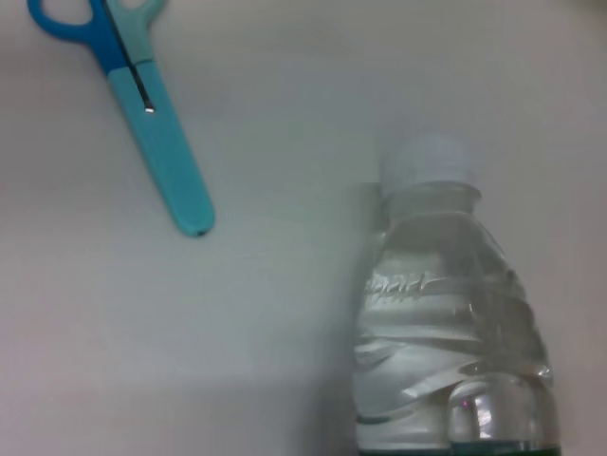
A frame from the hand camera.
Based on this photo, what's the distance between the point at x=204, y=162 and the point at x=101, y=192?
[A] 0.038 m
[B] 0.024 m
[C] 0.010 m
[D] 0.016 m

[A] 0.038 m

Tell me the distance from the camera to the point at x=284, y=99.
[A] 0.230 m
[B] 0.123 m

[A] 0.230 m

Is it the point at x=300, y=232 or the point at x=115, y=431 that's farther from the camera?
[A] the point at x=115, y=431
[B] the point at x=300, y=232

[B] the point at x=300, y=232

Estimate how far from the lens the point at x=204, y=162 is.
[A] 0.122 m
[B] 0.385 m
[C] 0.217 m

[C] 0.217 m

